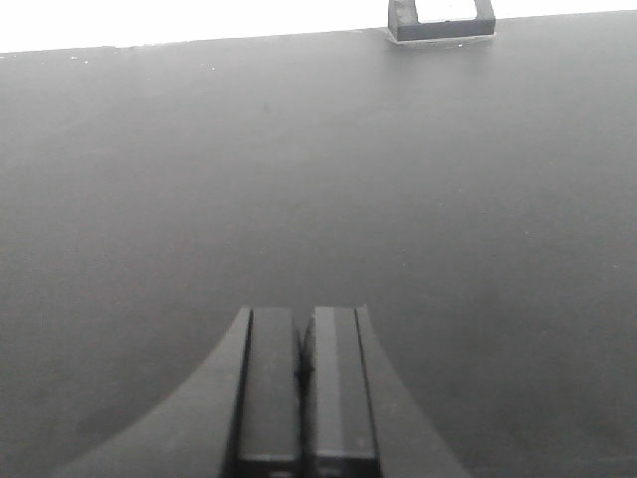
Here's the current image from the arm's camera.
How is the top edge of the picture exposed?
Overexposed, washed out to white

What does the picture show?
A gripper's two grey fingers point over a mostly bare dark grey surface, with a dark-framed object at the far edge against a bright white background.

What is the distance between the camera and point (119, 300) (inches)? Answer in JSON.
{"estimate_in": 12.5}

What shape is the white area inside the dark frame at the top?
Roughly rectangular

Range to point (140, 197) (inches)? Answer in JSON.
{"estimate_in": 16.5}

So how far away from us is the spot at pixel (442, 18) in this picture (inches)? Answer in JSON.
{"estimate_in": 30.1}

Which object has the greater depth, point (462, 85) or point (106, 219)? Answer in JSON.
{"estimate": "point (462, 85)"}

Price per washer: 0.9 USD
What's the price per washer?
0.9 USD

